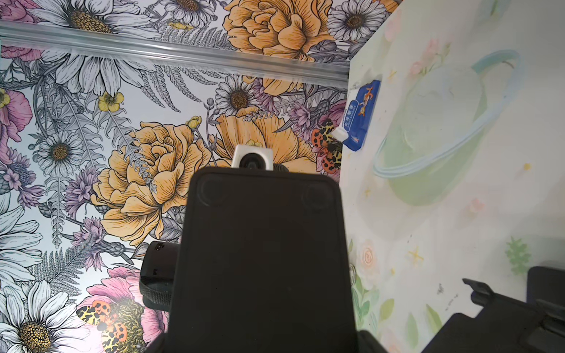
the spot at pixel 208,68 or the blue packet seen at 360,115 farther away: spot at pixel 208,68
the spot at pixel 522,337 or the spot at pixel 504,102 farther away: spot at pixel 504,102
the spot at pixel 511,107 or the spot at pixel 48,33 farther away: spot at pixel 48,33
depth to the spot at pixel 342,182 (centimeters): 67.0
